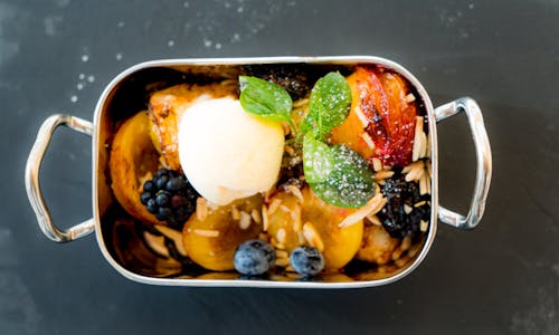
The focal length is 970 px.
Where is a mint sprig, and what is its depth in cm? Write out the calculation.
Pixel: (314, 130)
Edge pixels: (246, 76), (367, 201)
Size in the image = √((367 − 246)² + (201 − 76)²) = 174 px
Physical size ≈ 7.1 cm
Distance = focal length × physical size / size in the image = 970 × 7.1 / 174 = 39.6 cm
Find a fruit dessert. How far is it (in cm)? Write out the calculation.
Pixel: (274, 176)
Edge pixels: (113, 188), (428, 165)
Size in the image = √((428 − 113)² + (188 − 165)²) = 316 px
Physical size ≈ 13.5 cm
Distance = focal length × physical size / size in the image = 970 × 13.5 / 316 = 41.4 cm
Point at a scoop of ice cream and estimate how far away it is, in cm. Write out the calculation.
Pixel: (228, 151)
Edge pixels: (181, 120), (275, 181)
Size in the image = √((275 − 181)² + (181 − 120)²) = 112 px
Physical size ≈ 4.6 cm
Distance = focal length × physical size / size in the image = 970 × 4.6 / 112 = 39.8 cm
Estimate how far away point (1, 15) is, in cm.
46.8
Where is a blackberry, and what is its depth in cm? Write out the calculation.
Pixel: (283, 77)
Edge pixels: (244, 66), (311, 85)
Size in the image = √((311 − 244)² + (85 − 66)²) = 70 px
Physical size ≈ 3.0 cm
Distance = focal length × physical size / size in the image = 970 × 3.0 / 70 = 41.6 cm
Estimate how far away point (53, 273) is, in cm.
45.9
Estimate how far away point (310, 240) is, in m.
0.42
